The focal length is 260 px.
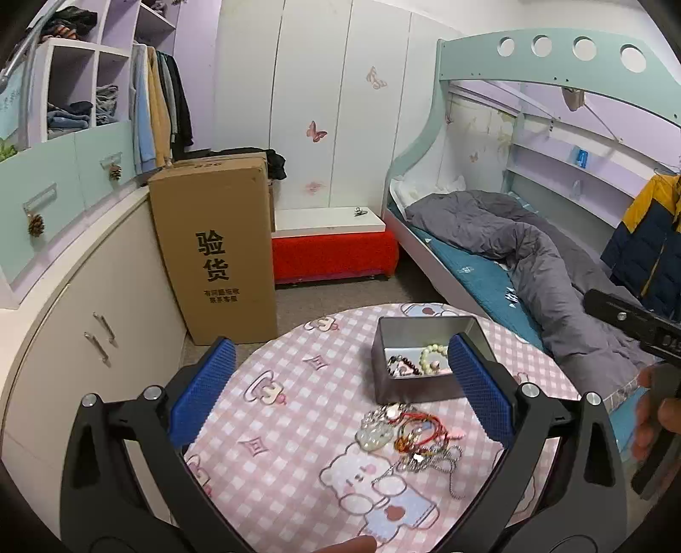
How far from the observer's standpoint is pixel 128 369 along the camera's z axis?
519 mm

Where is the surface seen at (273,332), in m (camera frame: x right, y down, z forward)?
(-0.331, 0.334, 1.202)

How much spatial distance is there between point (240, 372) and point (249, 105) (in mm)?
1425

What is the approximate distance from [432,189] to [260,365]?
5.589 ft

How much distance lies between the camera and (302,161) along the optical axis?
4.889 feet

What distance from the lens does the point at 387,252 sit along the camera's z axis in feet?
5.116

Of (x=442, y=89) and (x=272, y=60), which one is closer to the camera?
(x=272, y=60)

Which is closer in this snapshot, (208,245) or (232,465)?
(232,465)

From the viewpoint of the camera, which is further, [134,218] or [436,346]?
[134,218]

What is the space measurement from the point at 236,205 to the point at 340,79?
103.1cm

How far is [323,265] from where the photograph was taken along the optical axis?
4.873 feet

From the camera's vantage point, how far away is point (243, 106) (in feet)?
3.966

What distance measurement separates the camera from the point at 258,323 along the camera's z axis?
44.90 inches

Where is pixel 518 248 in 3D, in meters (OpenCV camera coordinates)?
(0.831, -0.066, 1.042)

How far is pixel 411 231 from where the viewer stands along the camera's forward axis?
1437mm

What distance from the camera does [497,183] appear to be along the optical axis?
6.235 feet

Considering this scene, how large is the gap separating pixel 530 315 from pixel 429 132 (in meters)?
1.307
